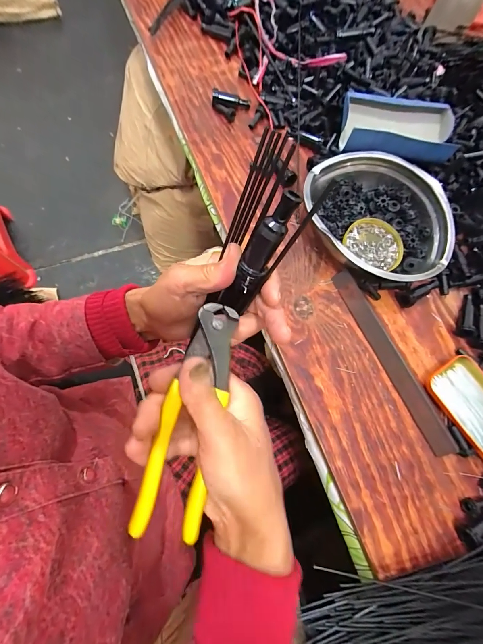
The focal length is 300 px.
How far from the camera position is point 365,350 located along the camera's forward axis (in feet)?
1.373

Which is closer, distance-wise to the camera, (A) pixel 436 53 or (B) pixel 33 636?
(B) pixel 33 636

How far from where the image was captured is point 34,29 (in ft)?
5.867

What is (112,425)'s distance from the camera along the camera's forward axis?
15.25 inches

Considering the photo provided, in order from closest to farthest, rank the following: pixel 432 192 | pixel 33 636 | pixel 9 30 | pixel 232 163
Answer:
pixel 33 636
pixel 432 192
pixel 232 163
pixel 9 30

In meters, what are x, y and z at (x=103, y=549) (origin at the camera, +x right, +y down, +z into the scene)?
(-0.095, 0.158, 0.210)

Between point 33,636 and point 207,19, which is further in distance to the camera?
point 207,19

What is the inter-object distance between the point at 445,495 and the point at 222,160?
56.6cm

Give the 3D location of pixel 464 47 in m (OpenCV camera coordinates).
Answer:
(0.434, -0.534, 0.593)

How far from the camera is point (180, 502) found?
0.446 m

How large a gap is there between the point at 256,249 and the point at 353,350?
264 mm

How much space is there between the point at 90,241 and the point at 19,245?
281 millimetres

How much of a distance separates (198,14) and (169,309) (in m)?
0.722

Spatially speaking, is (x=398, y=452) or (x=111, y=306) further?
(x=398, y=452)

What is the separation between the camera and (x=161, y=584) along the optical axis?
379 mm

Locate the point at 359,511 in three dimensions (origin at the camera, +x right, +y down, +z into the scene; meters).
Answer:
(0.137, 0.221, 0.356)

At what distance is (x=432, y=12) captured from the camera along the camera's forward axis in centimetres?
63.4

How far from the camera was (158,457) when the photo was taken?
0.665ft

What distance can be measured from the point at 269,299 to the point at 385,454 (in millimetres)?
288

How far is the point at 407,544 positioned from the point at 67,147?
193.5 cm

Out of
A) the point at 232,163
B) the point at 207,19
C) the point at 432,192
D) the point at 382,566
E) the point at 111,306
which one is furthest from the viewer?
the point at 207,19

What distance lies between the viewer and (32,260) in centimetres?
127.7

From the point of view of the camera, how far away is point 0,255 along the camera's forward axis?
1046mm
